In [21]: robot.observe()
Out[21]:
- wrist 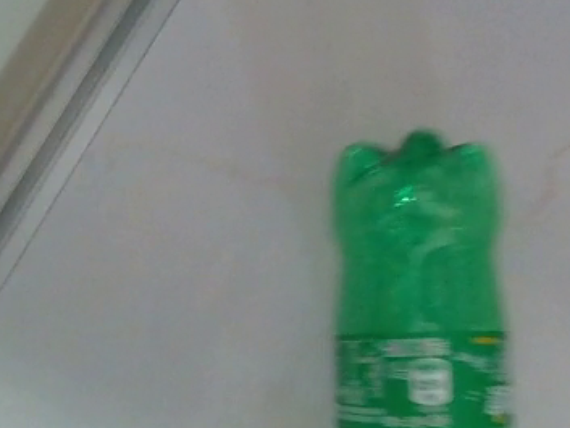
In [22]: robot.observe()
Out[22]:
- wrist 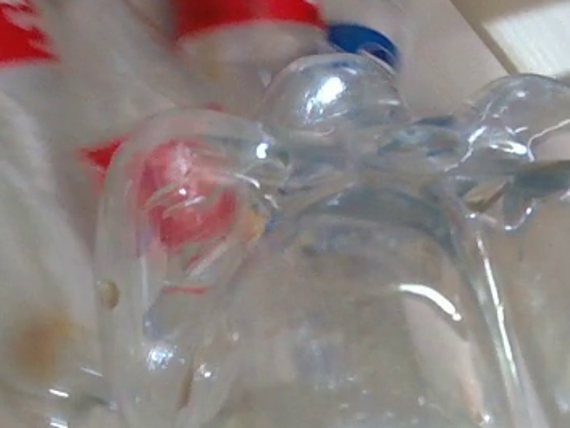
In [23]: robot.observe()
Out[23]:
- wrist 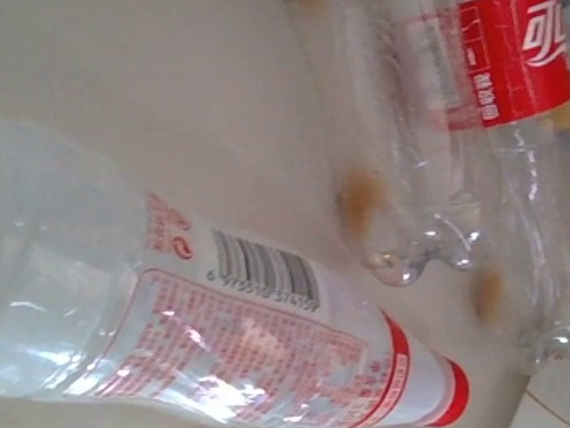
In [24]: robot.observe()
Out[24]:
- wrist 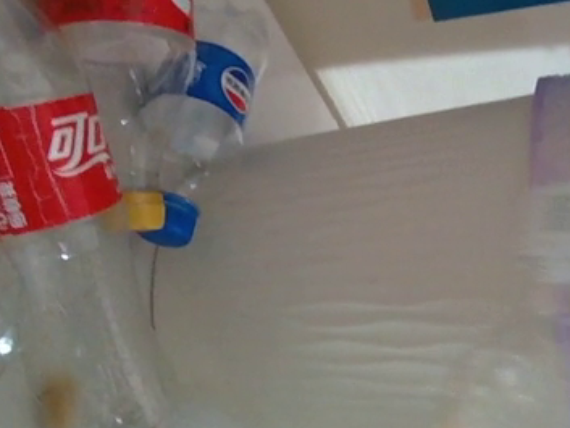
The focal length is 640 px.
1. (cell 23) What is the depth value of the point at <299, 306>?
16.6 cm
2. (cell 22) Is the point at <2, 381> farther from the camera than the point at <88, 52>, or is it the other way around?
the point at <88, 52>
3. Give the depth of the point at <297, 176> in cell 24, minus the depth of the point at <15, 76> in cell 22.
16.0 cm
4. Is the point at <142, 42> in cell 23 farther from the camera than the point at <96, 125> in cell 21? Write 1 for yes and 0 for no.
0
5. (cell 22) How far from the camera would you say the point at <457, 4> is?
56.1 cm
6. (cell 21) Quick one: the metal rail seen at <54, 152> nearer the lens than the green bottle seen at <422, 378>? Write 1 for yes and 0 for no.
0
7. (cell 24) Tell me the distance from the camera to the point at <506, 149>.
30.7 cm
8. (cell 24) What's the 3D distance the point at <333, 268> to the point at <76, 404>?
13.5 cm
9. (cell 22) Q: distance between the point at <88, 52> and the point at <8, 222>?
8.1 cm
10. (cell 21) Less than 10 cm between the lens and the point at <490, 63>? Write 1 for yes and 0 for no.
0
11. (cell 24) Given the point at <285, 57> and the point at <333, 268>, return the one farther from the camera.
the point at <285, 57>
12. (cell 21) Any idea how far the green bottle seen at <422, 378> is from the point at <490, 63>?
14.7 cm
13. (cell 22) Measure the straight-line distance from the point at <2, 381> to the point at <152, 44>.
15.8 cm
